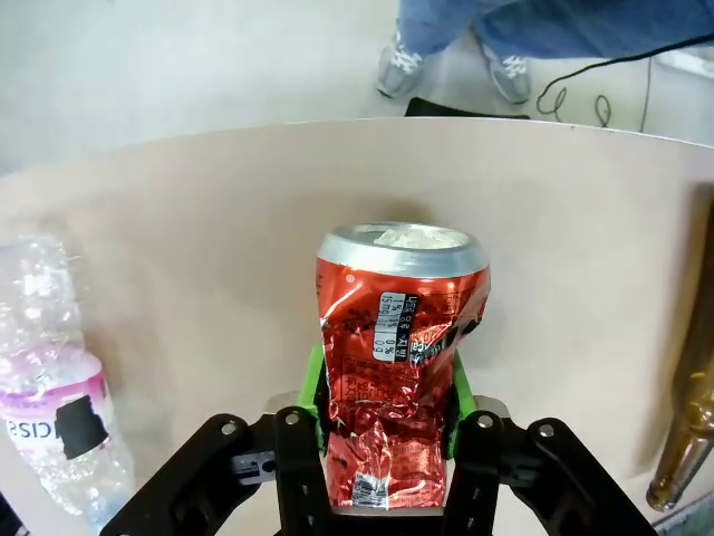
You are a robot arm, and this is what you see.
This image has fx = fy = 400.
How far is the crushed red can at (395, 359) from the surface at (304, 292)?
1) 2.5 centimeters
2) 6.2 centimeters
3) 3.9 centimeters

2) 6.2 centimeters

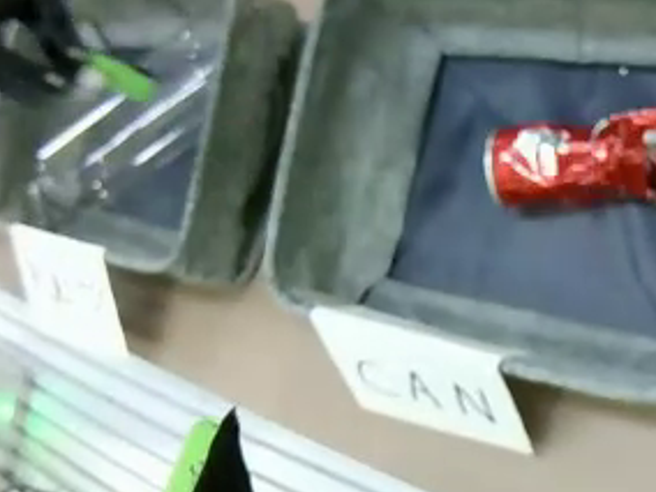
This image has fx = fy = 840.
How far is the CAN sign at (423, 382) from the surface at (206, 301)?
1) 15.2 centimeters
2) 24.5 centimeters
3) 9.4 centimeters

2) 24.5 centimeters

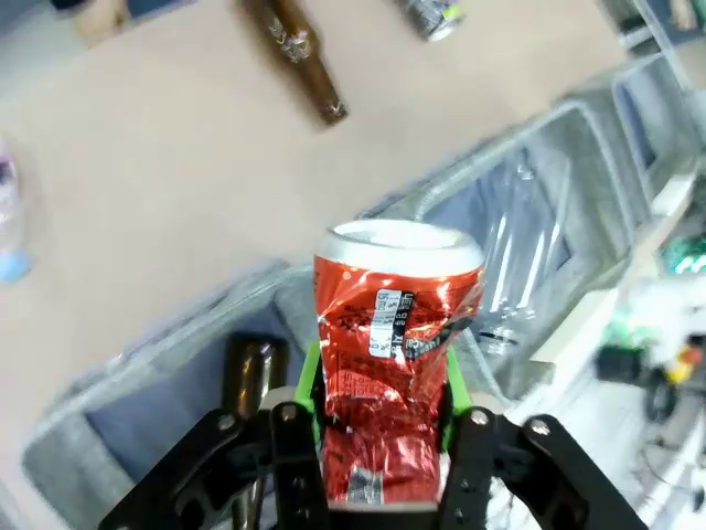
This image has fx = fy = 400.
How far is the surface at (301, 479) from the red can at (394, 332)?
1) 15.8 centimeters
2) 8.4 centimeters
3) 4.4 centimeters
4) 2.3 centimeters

3) 4.4 centimeters

